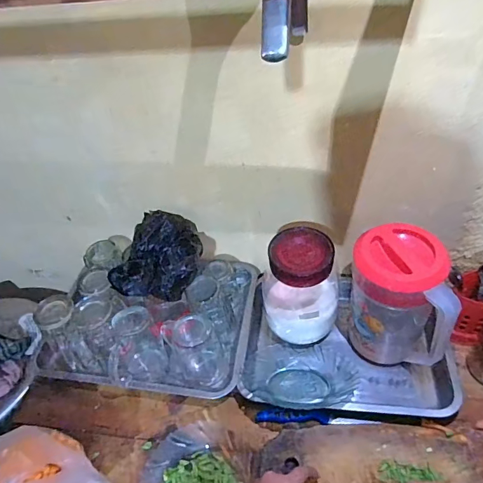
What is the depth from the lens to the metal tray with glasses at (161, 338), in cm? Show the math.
Edges: (38, 306), (249, 335)
Real size across the line of sight ≈ 39.4 cm
Size in pixels = sqrt((249 - 38)^2 + (335 - 306)^2) = 213 px
Focal length ≈ 410 px
Depth = focal length * real size / size in pixels = 410 * 39.4 / 213 = 75.8 cm
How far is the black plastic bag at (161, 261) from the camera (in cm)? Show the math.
Edges: (179, 215), (130, 296)
Real size across the line of sight ≈ 16.8 cm
Size in pixels = sqrt((179 - 130)^2 + (296 - 215)^2) = 95 px
Depth = focal length * real size / size in pixels = 410 * 16.8 / 95 = 72.5 cm
